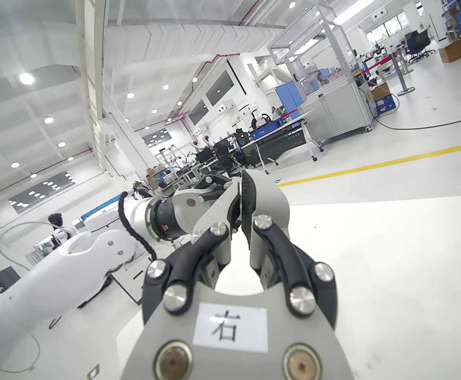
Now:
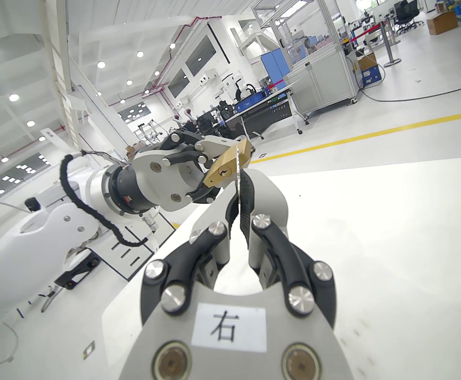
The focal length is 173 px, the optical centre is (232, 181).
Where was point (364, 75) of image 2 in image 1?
[377, 104]
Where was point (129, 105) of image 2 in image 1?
[152, 131]
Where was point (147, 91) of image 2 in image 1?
[169, 119]
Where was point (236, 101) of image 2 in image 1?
[252, 129]
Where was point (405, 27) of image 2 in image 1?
[417, 56]
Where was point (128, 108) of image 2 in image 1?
[151, 134]
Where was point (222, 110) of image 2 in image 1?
[238, 137]
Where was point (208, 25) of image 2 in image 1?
[227, 61]
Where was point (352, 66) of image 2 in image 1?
[364, 96]
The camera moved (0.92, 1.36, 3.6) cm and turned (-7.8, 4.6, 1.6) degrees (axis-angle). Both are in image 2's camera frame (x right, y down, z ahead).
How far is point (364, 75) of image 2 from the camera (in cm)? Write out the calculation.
Match in image 1: (377, 104)
Lens distortion: too large to triangulate
Depth by eye ≈ 258.3 cm
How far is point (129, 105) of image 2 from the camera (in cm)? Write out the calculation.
Match in image 1: (152, 131)
Lens distortion: too large to triangulate
Depth by eye ≈ 575.7 cm
